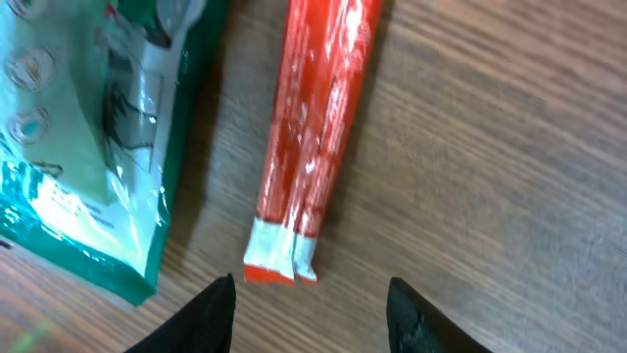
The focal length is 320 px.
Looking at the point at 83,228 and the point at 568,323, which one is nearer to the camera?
the point at 568,323

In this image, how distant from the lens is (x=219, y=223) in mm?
143

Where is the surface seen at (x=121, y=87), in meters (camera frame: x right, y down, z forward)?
(-0.072, -0.034, 0.120)

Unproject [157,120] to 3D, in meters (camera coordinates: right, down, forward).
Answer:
(-0.055, -0.020, 0.113)

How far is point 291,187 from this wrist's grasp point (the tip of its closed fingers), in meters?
0.04

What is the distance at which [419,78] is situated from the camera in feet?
0.34

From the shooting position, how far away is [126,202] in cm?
13.4

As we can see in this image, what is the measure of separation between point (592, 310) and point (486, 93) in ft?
0.28

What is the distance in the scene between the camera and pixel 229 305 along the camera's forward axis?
0.09 m

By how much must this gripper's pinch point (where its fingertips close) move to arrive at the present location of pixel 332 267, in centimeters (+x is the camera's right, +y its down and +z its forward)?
(0.9, 0.3, 3.9)

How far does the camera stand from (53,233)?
0.507ft

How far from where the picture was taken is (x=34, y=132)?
0.10 m

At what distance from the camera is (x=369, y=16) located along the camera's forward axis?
0.09 m

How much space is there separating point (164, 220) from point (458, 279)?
120mm

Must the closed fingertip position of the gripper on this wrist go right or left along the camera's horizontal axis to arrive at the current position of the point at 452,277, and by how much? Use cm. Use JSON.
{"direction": "right", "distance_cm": 5.4}

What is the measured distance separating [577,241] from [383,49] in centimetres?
9.1

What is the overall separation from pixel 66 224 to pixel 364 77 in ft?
0.49

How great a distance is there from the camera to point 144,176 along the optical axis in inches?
4.93

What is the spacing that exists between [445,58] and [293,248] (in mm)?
83

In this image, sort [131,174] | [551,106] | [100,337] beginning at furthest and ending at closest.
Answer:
1. [100,337]
2. [131,174]
3. [551,106]

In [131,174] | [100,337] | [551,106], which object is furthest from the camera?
[100,337]

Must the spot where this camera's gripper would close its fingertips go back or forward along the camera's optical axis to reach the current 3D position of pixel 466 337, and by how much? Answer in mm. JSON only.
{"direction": "back", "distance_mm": 34}

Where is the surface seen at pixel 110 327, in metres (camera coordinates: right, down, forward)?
(-0.120, 0.091, 0.188)

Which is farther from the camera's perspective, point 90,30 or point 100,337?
point 100,337

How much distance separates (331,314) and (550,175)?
0.328ft

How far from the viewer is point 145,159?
0.12m

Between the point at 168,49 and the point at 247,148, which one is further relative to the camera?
the point at 247,148
